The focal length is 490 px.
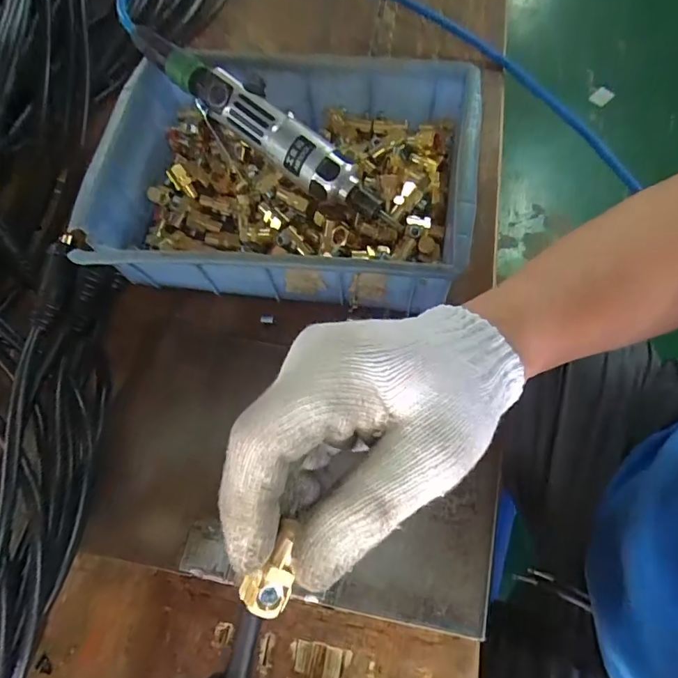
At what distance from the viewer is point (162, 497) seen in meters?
0.352

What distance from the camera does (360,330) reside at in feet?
0.639

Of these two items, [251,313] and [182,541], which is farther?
[251,313]

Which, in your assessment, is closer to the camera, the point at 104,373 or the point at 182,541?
the point at 182,541

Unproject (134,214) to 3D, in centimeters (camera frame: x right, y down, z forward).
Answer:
(-17.6, -10.6, 42.4)

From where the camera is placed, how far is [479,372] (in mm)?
201

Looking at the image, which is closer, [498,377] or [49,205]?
[498,377]

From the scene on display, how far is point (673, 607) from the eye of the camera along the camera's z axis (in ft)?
0.971

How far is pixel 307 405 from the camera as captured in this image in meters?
0.170

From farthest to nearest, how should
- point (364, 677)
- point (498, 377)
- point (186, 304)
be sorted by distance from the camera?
point (186, 304), point (364, 677), point (498, 377)

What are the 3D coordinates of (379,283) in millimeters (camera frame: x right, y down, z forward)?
(31, -41, 370)

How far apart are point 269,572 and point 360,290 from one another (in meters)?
0.250

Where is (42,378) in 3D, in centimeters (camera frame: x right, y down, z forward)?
(-22.7, 3.0, 37.4)

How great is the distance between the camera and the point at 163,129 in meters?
0.464

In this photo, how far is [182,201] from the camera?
455 mm

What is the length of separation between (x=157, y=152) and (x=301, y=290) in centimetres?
19.5

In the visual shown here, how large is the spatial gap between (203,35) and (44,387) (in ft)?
1.485

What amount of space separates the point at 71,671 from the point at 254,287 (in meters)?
0.302

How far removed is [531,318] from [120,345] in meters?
0.332

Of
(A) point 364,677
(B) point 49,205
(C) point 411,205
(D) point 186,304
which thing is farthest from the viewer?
(B) point 49,205

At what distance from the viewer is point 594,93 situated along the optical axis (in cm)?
143.3

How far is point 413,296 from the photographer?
378 mm

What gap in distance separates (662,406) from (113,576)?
1.737 ft
